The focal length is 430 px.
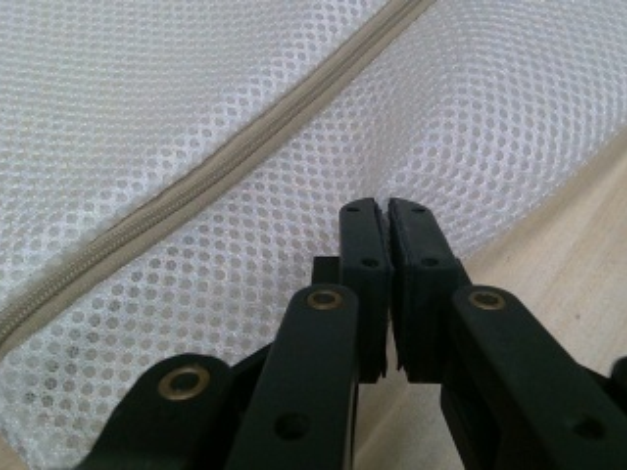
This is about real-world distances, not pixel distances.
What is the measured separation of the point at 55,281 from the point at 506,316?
9.0 centimetres

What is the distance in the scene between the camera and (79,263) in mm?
96

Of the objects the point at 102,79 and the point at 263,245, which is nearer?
the point at 263,245

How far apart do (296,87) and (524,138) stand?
61 mm

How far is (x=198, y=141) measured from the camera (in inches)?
4.78

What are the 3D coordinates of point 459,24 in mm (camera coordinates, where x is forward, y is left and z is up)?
(124, -44, 64)

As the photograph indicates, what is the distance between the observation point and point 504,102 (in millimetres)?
106

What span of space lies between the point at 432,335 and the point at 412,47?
0.291 ft

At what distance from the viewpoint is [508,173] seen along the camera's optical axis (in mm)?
101

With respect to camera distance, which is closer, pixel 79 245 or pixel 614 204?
pixel 79 245

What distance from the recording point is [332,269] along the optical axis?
0.294 ft

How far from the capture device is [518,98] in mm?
107

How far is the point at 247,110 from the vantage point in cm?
11.3

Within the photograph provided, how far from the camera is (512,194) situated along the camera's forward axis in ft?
0.330

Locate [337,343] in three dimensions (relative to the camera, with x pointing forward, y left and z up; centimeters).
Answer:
(6.2, -0.4, -1.6)

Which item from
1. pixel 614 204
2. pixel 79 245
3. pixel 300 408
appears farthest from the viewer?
pixel 614 204

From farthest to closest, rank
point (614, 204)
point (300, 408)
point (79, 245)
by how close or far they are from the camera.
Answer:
point (614, 204), point (79, 245), point (300, 408)

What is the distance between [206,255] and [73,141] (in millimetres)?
65

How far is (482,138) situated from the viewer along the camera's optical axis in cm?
10.2

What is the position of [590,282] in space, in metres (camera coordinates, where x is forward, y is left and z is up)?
(0.114, -0.079, -0.014)

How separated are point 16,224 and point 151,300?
51 mm

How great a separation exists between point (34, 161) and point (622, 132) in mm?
178
